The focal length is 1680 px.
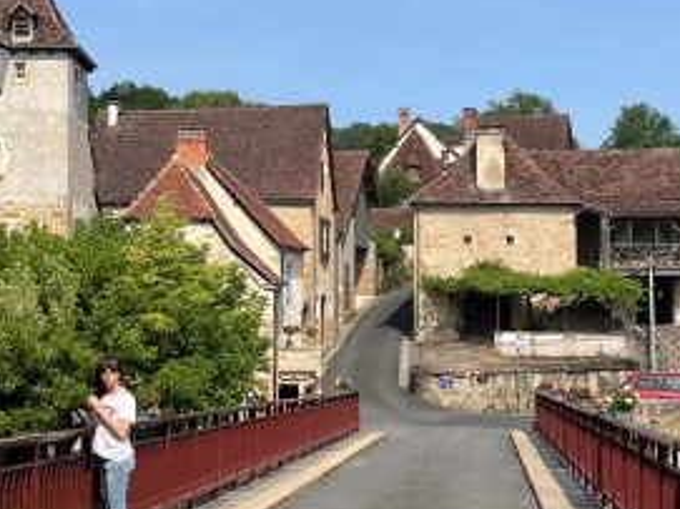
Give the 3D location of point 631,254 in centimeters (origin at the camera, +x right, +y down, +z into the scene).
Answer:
(1198, 0, 7051)

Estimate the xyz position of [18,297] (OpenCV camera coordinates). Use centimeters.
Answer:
(-655, 87, 3385)

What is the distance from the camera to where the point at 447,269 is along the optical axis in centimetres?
6672

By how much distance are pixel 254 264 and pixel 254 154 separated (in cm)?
1289

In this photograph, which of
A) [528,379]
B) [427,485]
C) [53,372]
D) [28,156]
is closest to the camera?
[427,485]

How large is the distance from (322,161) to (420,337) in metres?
8.07

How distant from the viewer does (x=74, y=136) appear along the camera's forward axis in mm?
47841

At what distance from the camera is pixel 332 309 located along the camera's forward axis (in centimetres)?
7016

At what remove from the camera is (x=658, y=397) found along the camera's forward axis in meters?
45.2

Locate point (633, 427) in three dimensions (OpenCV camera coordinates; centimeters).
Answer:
(251, 149, 1464)

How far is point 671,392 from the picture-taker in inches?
1797

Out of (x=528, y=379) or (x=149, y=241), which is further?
(x=528, y=379)

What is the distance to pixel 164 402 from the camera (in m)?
35.7

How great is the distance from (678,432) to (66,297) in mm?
16802

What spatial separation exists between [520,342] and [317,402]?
33.2 metres

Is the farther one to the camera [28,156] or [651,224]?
[651,224]

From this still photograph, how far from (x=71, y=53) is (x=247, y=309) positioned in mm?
9439

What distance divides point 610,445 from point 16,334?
61.9 ft

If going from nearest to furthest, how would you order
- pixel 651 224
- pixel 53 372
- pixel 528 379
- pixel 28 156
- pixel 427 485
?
pixel 427 485 → pixel 53 372 → pixel 28 156 → pixel 528 379 → pixel 651 224

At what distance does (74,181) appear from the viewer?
156ft

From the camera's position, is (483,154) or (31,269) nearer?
(31,269)

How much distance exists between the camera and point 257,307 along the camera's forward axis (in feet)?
154

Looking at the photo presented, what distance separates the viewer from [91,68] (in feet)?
163
